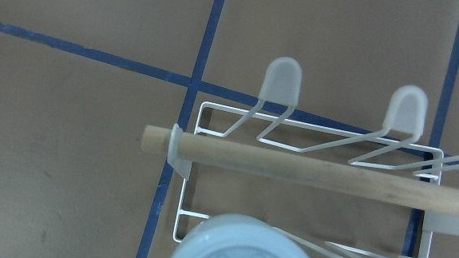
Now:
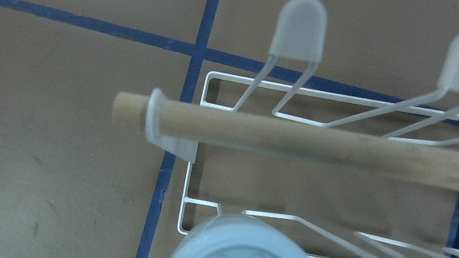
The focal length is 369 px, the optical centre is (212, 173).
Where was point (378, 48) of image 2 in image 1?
[345, 86]
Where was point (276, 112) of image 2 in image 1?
[260, 138]
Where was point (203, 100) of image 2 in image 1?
[198, 125]
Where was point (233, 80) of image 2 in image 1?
[223, 109]
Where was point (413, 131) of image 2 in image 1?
[373, 157]
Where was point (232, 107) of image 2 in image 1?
[223, 133]
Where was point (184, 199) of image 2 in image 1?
[179, 211]
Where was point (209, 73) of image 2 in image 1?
[203, 103]
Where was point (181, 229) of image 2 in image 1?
[176, 238]
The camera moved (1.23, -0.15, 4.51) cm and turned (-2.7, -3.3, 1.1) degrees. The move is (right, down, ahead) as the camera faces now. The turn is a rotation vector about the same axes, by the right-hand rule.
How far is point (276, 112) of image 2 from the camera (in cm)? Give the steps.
Same point in image 1: (260, 138)
Lens distortion: small
Corrected for the turn = (260, 138) rotated by (2.7, 3.3, -1.1) degrees = (281, 119)
Disparity in y = 119 - 112 = 7 px, too small to triangulate
Estimated depth ≈ 30.0 cm
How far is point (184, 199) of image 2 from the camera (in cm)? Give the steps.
Same point in image 1: (179, 211)
Lens distortion: small
Corrected for the turn = (179, 211) rotated by (2.7, 3.3, -1.1) degrees = (201, 194)
Disparity in x = 201 - 184 = 17 px
Pixels from centre = 201 - 212 = -11 px
Depth = (focal length × move right - pixels from centre × move ahead) / disparity = (369 × 1.23 - (-11) × 4.51) / 17 = (453.87 - (-49.61)) / 17 = 503.48 / 17 = 29.6 cm
